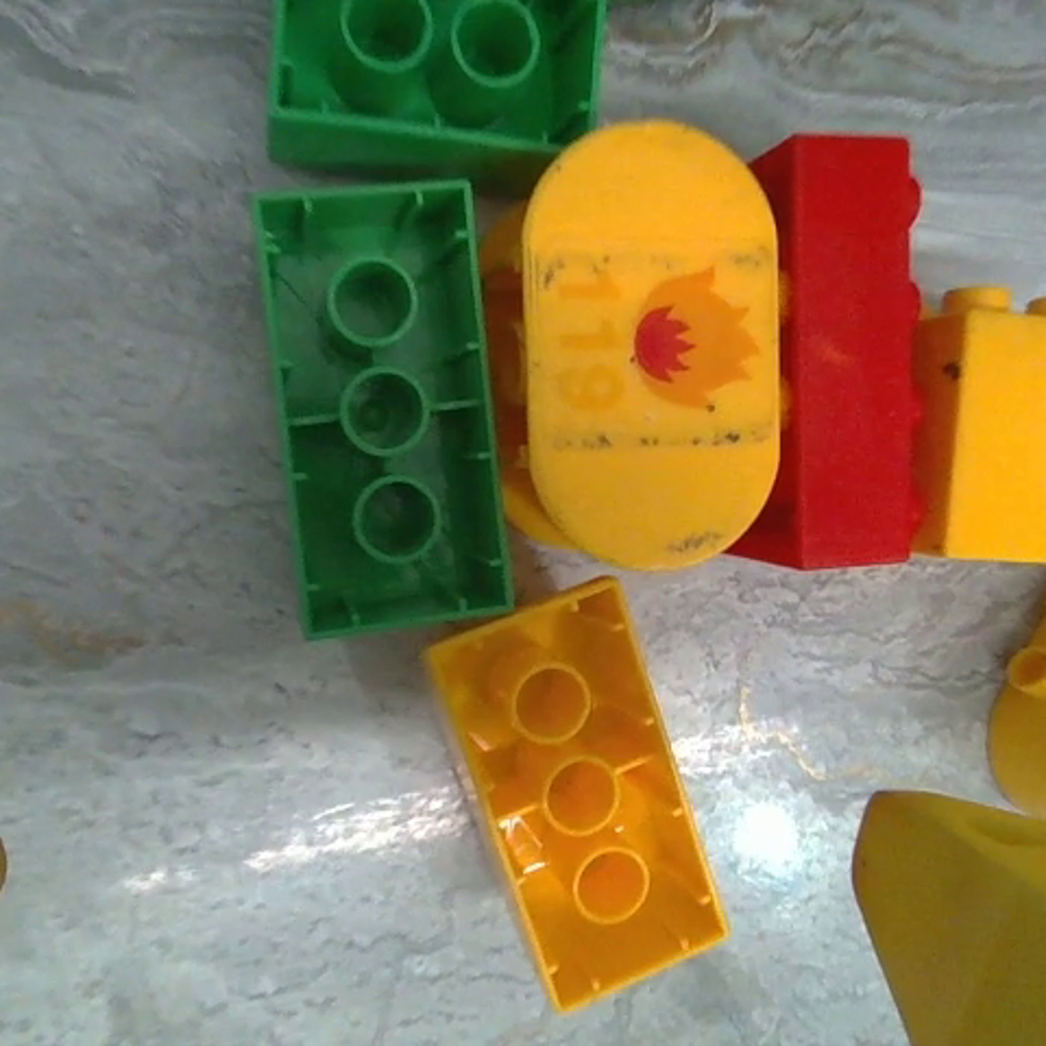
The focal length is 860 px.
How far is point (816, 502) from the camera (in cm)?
12.7
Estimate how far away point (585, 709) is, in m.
0.13
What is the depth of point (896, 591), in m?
0.17
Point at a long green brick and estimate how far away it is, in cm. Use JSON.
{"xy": [369, 271], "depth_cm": 12.6}
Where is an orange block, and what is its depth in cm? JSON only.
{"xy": [578, 796], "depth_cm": 13.7}
